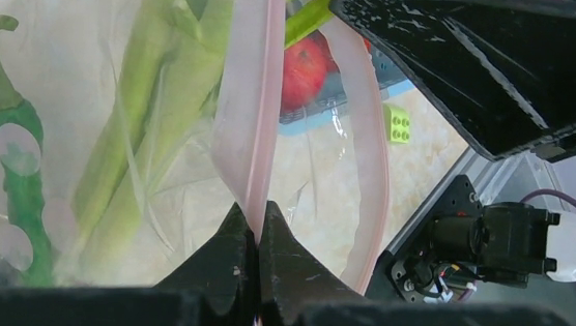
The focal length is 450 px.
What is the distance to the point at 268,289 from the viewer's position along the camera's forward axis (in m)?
0.081

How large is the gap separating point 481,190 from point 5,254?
60.5 centimetres

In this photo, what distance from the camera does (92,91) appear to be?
0.351 meters

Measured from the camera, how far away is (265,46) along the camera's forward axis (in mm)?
130

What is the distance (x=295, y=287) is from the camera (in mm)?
82

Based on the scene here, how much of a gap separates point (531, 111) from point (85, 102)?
1.030 ft

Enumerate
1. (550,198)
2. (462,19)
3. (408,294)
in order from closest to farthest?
(462,19) → (408,294) → (550,198)

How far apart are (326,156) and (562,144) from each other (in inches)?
13.95

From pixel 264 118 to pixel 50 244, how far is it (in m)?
0.271

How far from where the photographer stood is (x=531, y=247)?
47.5 centimetres

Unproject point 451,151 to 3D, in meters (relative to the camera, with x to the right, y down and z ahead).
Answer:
(0.226, -0.016, 0.641)

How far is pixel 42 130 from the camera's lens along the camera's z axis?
329 millimetres

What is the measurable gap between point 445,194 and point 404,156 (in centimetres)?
8.7

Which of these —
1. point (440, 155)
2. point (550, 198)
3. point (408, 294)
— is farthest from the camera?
point (550, 198)

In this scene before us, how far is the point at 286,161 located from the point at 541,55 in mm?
344

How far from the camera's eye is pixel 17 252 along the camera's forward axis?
12.42 inches

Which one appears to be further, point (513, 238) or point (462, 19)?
point (513, 238)

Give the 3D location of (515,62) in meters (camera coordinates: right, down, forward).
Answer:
(0.070, -0.031, 0.143)

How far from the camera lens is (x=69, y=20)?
0.346 metres

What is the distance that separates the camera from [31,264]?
12.51 inches

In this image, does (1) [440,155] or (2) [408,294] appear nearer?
(2) [408,294]

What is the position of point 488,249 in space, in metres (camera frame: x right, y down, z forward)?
(0.217, 0.095, 0.505)

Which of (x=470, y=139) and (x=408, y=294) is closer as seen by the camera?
(x=470, y=139)
